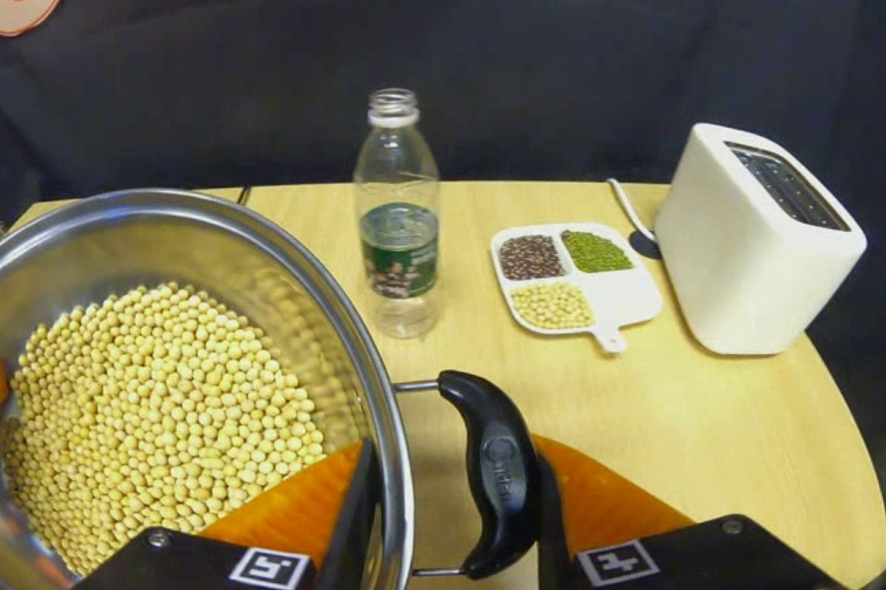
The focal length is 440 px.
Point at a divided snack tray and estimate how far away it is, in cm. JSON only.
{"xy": [619, 291], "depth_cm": 38.8}
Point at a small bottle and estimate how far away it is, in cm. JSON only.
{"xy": [394, 168], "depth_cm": 26.7}
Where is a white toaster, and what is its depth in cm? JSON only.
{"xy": [759, 236], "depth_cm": 26.0}
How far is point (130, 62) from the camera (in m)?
0.454
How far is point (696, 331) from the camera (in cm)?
33.5
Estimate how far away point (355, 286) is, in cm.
41.2
